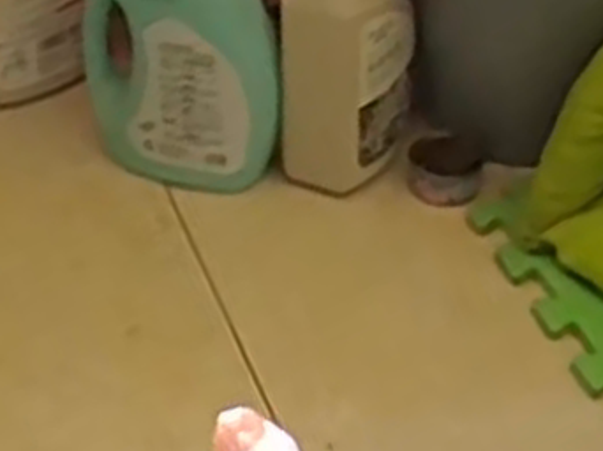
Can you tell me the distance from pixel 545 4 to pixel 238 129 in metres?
0.32

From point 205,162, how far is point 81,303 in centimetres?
17.4

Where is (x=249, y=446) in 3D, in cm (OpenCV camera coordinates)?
(-1.2, 5.1, 29.8)

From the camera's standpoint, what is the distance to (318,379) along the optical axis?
1029 millimetres

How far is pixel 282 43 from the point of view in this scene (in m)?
1.09

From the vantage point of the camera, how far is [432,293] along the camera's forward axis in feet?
3.55

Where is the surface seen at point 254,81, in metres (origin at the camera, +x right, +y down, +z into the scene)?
(-0.039, -0.120, 1.094)

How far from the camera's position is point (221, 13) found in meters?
1.06

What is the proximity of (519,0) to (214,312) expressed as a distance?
0.41 m

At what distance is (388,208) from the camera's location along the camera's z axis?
115.3 centimetres

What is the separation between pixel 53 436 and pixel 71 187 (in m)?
0.28

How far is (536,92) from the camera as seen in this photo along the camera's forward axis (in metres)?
1.25

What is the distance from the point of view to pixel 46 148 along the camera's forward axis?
3.931 feet

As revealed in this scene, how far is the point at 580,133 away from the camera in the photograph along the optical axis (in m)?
1.03

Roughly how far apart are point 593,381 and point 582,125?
7.93 inches

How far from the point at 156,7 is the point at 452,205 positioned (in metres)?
0.31

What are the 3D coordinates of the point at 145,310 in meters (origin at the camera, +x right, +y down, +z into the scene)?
(-0.128, 0.070, 1.061)

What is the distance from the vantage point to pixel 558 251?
3.530ft
